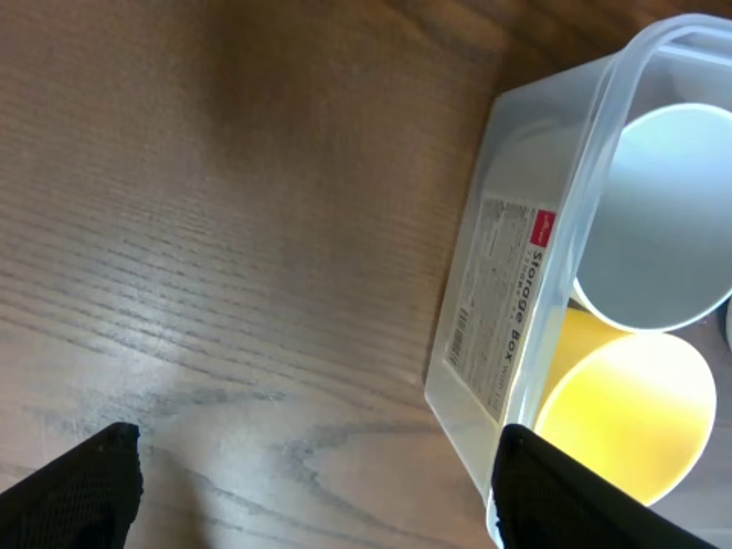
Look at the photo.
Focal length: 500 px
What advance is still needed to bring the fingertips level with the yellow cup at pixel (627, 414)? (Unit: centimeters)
It's 8.6 cm.
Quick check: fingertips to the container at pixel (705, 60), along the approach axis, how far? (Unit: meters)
Estimated 0.092 m.
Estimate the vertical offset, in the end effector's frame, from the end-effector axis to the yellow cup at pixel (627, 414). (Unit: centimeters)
It's 6.8 cm down.
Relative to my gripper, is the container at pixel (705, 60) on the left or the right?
Right, as far as I can tell.
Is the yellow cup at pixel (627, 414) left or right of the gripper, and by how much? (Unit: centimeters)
About 13.1 cm to the right.
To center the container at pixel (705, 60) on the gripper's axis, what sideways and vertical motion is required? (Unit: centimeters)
Go 12.0 cm to the right and 6.5 cm up.
